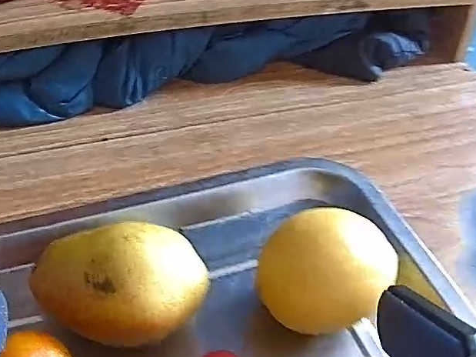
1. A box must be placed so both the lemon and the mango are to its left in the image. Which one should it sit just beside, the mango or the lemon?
The lemon
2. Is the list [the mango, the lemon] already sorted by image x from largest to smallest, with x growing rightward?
No
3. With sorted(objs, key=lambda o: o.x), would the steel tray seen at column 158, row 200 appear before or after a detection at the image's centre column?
Before
